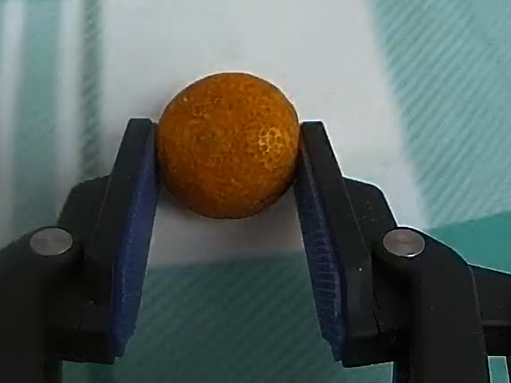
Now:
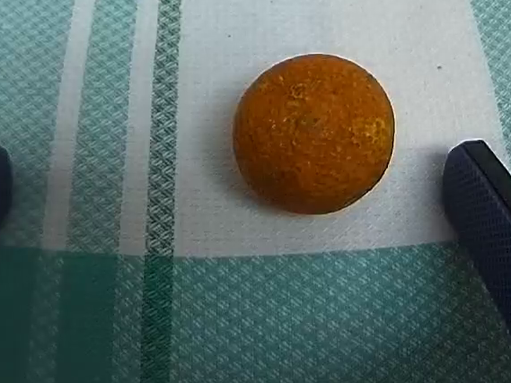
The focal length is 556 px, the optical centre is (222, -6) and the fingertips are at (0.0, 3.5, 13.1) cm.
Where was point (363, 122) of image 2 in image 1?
[257, 133]
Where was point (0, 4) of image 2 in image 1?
out of view
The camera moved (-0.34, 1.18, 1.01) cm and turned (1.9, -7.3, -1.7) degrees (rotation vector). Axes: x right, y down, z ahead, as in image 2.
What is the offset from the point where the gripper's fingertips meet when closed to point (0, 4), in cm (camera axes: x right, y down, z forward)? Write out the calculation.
Match in image 1: out of view, so can't triangulate
Estimated depth ≈ 14.1 cm
Right of the camera ≈ -6.0 cm
Down from the camera ≈ 0.3 cm
From the fingertips = (right, down, depth) - fingertips = (-6.0, 0.3, 14.1) - (0.0, 3.5, 13.1) = (-6.0, -3.2, 1.0) cm
If I closed now, would that point be between the fingertips? no
